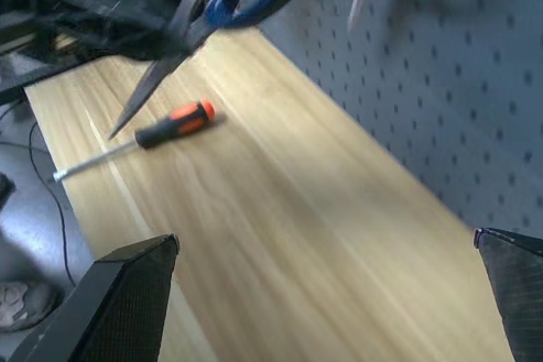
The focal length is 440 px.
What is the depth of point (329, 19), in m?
0.420
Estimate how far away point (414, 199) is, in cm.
39.9
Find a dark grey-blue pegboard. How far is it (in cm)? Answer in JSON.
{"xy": [488, 64], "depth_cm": 28.5}
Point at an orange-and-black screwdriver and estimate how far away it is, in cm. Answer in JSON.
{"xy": [189, 119], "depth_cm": 45.6}
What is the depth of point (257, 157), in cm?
43.6
